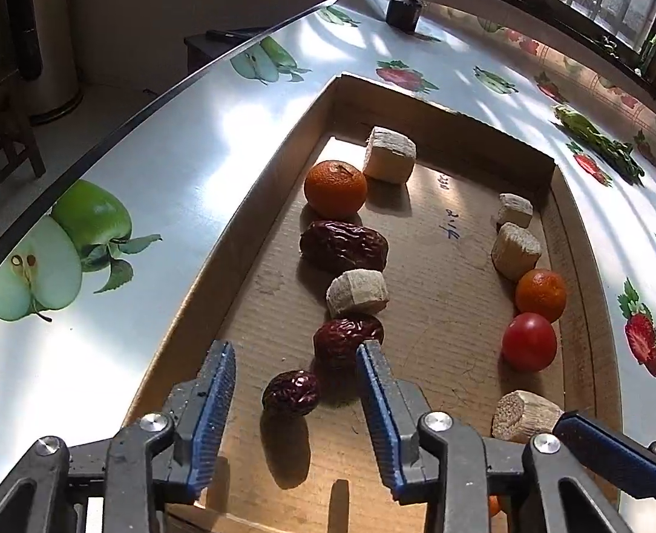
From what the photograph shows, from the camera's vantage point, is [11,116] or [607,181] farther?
[11,116]

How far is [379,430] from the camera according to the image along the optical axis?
0.089 m

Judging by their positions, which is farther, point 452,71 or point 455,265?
point 452,71

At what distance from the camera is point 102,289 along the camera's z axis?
0.508ft

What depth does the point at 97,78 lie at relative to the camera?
4.825 feet

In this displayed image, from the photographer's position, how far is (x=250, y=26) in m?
1.196

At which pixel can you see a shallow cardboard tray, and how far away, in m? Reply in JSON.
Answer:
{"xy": [201, 281], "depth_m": 0.136}

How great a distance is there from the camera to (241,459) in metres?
0.130

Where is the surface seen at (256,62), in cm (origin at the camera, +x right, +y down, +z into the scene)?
(-6.2, -18.5, 29.6)

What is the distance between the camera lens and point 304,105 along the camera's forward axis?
0.296 m

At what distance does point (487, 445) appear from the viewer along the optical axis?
7.5cm

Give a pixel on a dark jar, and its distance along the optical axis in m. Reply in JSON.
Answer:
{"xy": [407, 6], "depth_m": 0.504}

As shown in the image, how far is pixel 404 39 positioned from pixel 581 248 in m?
0.449

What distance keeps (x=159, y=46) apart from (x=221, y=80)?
58.42 inches

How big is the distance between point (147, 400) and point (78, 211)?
0.114m

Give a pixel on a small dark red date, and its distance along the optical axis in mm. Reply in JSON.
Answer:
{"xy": [290, 393], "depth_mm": 126}

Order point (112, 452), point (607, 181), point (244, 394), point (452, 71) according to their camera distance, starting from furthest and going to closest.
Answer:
point (452, 71) > point (607, 181) > point (244, 394) > point (112, 452)

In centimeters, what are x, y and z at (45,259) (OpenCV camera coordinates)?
(-13.6, -0.2, 14.3)

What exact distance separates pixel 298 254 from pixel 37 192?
1426 mm

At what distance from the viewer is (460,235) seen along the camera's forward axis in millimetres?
232

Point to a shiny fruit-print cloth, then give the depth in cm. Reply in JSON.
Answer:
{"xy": [86, 233], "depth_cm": 16.1}
